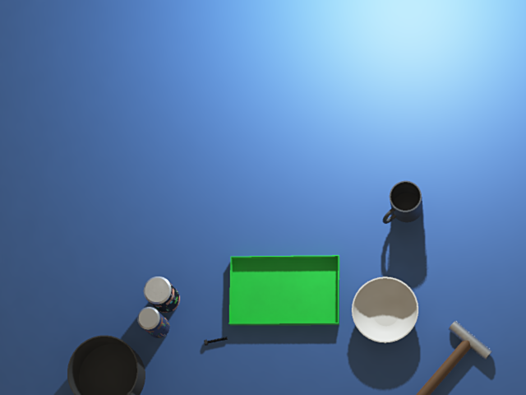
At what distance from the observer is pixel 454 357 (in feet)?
11.60

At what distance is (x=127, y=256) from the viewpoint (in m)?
3.72

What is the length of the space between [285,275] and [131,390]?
459mm

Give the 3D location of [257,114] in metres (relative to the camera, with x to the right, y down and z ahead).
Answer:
(-0.013, -0.204, 3.772)

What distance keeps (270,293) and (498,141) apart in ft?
2.16

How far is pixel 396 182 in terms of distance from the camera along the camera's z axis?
3684mm

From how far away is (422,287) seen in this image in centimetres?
361.1

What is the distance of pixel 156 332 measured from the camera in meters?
3.58

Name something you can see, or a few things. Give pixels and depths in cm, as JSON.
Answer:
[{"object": "can", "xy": [153, 322], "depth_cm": 353.4}, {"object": "tray", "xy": [284, 290], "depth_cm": 364.8}]

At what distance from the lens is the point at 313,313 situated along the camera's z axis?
3626 millimetres

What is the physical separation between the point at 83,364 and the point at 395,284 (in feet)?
2.54

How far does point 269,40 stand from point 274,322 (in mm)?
713

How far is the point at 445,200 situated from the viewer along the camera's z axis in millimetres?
3657

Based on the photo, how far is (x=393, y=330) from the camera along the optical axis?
11.767ft

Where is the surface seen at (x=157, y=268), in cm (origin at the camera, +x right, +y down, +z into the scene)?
(-25.6, 17.3, 370.5)
